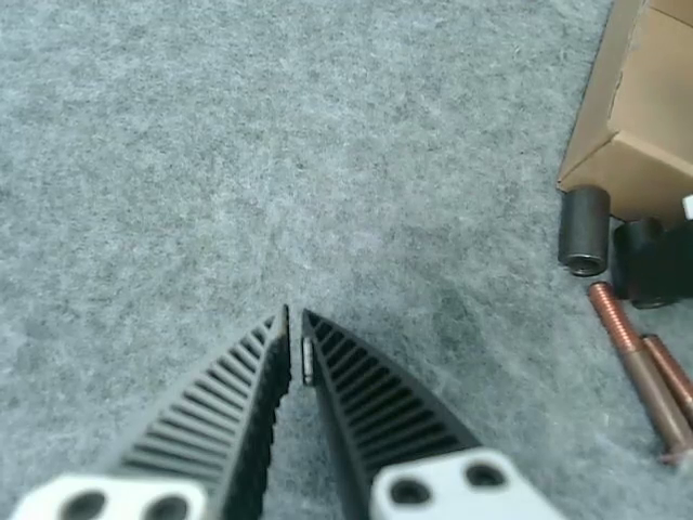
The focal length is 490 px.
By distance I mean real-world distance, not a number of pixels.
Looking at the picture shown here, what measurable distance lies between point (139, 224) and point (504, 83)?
179mm

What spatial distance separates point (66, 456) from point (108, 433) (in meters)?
0.013

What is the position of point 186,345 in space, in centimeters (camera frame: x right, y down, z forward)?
(-5.5, 2.9, 17.2)

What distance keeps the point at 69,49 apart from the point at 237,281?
13.3 cm

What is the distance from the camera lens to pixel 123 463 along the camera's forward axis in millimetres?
80

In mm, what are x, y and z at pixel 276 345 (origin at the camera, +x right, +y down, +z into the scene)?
(-16, 19, 114)

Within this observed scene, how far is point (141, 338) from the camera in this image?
0.171 meters

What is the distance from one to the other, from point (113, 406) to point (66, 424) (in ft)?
0.046

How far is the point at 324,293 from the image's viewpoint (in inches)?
7.33

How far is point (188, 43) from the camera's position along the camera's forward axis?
8.82 inches

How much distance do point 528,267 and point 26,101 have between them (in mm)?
219

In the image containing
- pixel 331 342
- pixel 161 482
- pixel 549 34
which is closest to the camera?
pixel 161 482

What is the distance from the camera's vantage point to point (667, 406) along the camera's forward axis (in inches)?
6.89

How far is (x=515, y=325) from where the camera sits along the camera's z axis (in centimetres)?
19.1

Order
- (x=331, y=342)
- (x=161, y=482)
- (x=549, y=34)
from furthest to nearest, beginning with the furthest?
1. (x=549, y=34)
2. (x=331, y=342)
3. (x=161, y=482)

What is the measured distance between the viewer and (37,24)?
219mm

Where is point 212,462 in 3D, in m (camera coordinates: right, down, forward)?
(-0.022, 0.033, 0.081)

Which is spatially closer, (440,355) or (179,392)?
(179,392)

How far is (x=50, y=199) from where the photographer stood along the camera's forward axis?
7.37 inches

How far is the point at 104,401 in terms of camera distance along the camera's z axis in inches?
6.31

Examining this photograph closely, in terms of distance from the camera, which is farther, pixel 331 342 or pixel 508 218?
pixel 508 218

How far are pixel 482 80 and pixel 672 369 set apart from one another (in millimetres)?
150

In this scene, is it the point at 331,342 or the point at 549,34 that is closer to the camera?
the point at 331,342
